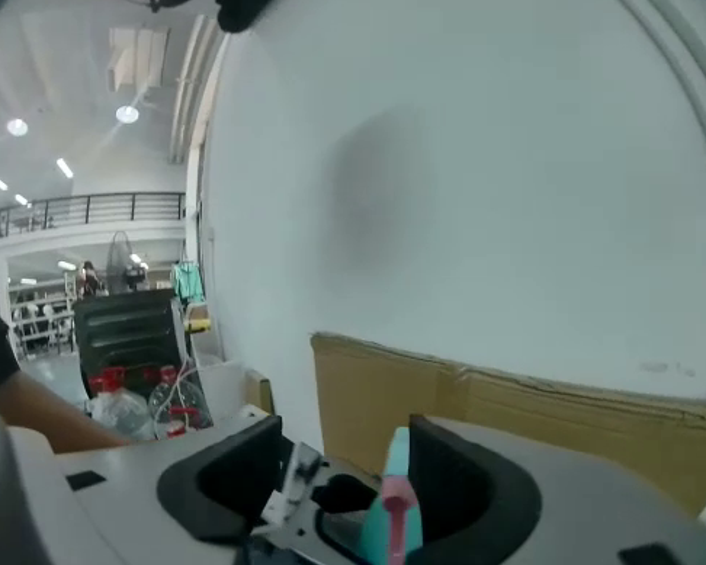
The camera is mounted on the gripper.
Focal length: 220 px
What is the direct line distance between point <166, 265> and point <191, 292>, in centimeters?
Around 262.8cm
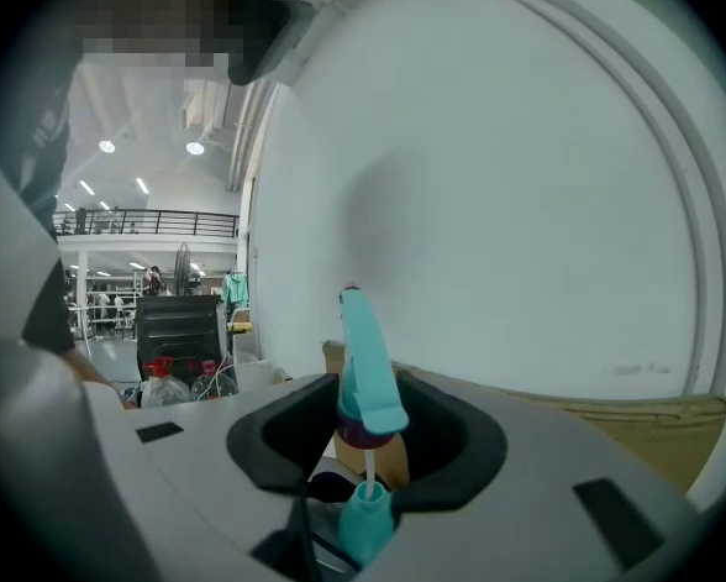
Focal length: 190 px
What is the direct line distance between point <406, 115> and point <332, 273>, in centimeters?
Around 34.3cm
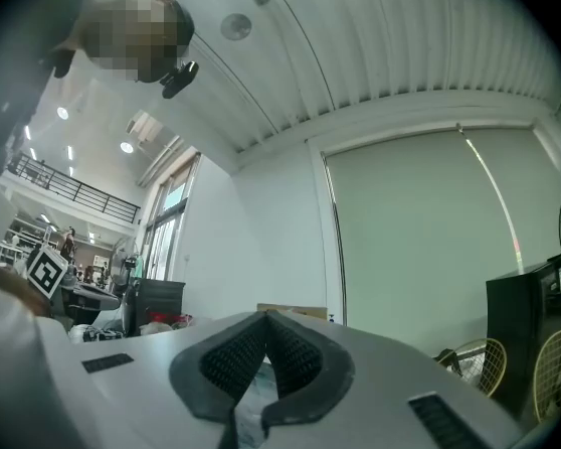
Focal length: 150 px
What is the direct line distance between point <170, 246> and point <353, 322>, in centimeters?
Around 360.5cm
